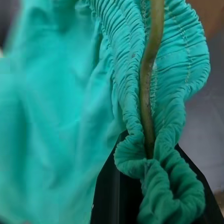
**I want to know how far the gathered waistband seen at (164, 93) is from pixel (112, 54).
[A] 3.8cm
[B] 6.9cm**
[A] 3.8cm

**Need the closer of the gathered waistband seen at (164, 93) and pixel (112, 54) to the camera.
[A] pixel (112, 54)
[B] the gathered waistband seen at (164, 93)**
[B] the gathered waistband seen at (164, 93)

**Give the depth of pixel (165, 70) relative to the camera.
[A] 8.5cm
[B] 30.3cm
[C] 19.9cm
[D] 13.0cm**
[A] 8.5cm

